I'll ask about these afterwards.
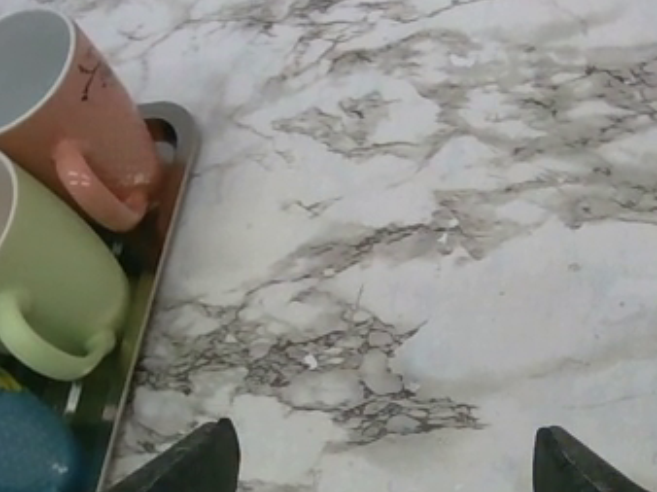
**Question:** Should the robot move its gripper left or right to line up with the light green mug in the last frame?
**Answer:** left

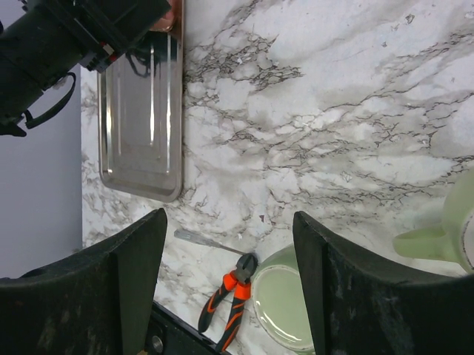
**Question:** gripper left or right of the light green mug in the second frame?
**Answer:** left

